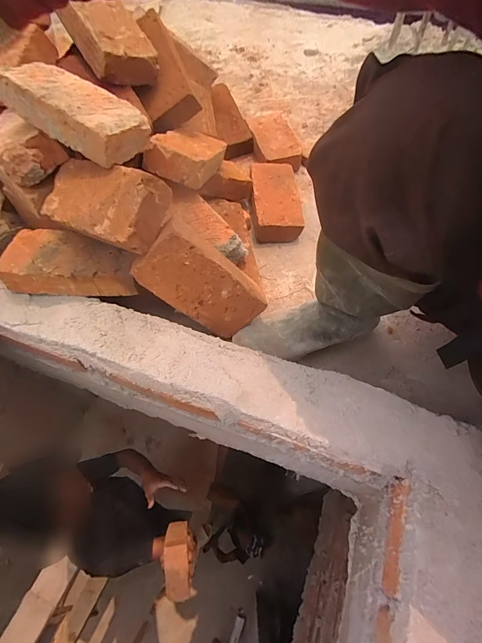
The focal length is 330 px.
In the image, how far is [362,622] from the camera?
0.428 m

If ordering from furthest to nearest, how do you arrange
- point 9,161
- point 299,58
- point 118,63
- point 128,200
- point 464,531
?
1. point 299,58
2. point 118,63
3. point 9,161
4. point 128,200
5. point 464,531

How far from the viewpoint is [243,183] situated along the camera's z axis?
0.771 meters

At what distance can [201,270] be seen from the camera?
0.505 m

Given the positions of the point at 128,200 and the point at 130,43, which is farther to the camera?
the point at 130,43

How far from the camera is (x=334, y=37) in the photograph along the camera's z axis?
53.84 inches

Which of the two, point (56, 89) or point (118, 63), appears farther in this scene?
point (118, 63)

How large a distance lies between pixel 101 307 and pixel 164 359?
0.491 feet

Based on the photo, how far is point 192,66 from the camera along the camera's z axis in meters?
0.786

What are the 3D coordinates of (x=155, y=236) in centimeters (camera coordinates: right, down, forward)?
(-12.3, -12.2, 48.0)

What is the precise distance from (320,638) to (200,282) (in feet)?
4.062

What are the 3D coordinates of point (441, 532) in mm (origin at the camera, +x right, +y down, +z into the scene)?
(220, 231, 367)

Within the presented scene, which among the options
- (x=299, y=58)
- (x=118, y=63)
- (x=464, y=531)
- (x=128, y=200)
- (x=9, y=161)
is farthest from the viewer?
(x=299, y=58)

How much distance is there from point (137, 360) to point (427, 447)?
39.7cm

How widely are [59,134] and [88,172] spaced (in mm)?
57

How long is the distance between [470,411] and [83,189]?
697mm

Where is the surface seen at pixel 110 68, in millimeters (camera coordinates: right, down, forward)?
(-220, -425, 561)

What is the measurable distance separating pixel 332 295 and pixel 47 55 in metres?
0.646

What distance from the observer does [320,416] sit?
43.7 centimetres

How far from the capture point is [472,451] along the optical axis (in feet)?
1.333

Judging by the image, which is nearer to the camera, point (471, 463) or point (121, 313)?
point (471, 463)

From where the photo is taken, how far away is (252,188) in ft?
2.618

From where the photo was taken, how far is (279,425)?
17.19 inches
